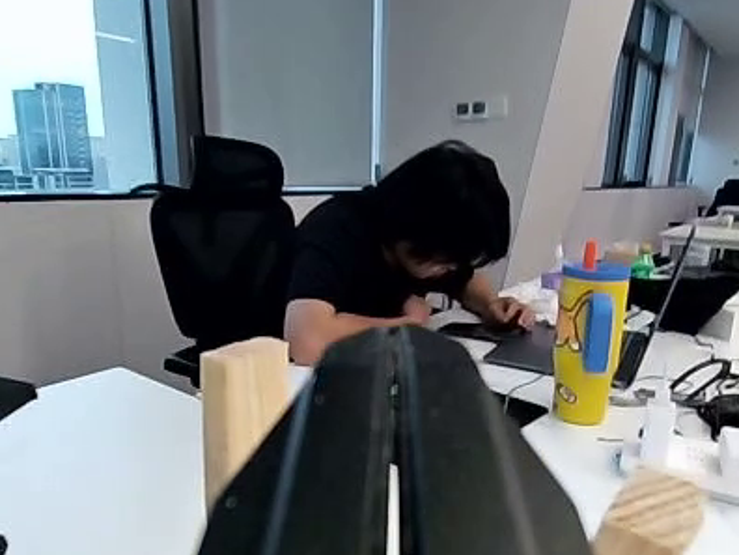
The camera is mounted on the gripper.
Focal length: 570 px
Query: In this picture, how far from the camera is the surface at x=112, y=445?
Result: 64.1 cm
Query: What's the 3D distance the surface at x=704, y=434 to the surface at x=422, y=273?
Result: 57.4 cm
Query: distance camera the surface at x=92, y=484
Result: 55.8 cm
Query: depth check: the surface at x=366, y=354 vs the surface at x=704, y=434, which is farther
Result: the surface at x=704, y=434
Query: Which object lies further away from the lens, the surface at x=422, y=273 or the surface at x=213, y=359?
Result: the surface at x=422, y=273
